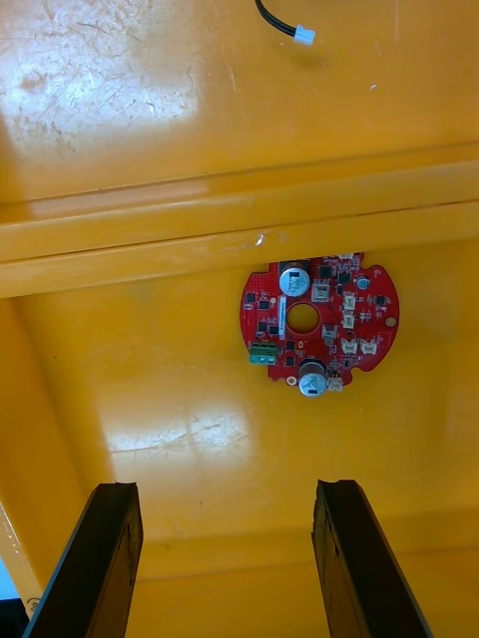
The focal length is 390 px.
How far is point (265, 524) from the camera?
0.994 feet

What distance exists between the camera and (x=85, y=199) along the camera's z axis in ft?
0.66

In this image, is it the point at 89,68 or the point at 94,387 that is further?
the point at 94,387

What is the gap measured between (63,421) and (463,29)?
1.055 feet

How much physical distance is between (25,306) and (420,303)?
241 mm

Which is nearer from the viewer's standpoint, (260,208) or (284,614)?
(260,208)

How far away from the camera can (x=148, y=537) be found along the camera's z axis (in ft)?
1.02

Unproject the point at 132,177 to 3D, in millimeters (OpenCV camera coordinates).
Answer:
(-53, -71, 212)

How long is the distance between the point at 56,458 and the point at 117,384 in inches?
2.61

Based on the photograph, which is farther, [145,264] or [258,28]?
[258,28]

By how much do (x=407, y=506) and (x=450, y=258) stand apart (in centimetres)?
19.4

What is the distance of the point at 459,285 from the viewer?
0.763ft

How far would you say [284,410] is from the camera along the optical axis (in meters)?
0.27

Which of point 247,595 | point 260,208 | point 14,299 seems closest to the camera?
point 260,208

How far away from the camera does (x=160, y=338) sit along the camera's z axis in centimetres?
24.6

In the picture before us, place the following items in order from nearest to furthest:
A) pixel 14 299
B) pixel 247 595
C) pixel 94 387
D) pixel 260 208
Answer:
pixel 260 208, pixel 14 299, pixel 94 387, pixel 247 595

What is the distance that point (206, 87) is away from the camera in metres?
0.20

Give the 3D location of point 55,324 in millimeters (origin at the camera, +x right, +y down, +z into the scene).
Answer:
(-108, 9, 243)

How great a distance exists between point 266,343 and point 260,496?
131mm

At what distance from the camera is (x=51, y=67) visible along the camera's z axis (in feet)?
0.64

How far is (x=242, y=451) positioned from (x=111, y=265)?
175 millimetres

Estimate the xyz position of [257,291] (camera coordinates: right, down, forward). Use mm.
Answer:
(16, -10, 231)

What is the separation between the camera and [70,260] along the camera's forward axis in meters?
0.16
